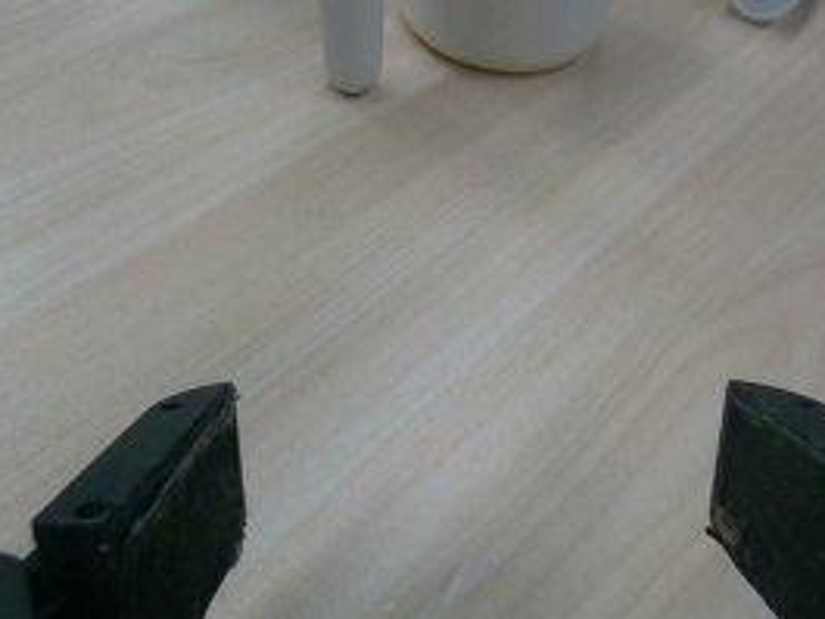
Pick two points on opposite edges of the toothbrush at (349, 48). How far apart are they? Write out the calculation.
Physical size ≈ 1.6 cm
Edges: (325, 48), (381, 48)
Apparent size = 381 − 325 = 56 px
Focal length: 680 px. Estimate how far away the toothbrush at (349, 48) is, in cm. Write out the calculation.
Depth = focal length × physical size / apparent size = 680 × 1.6 / 56 = 19.4 cm
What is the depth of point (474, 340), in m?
0.158
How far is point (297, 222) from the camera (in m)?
0.175
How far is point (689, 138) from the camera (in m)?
0.209
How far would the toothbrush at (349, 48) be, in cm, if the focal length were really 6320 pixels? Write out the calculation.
Depth = focal length × physical size / apparent size = 6320 × 1.6 / 56 = 180.6 cm
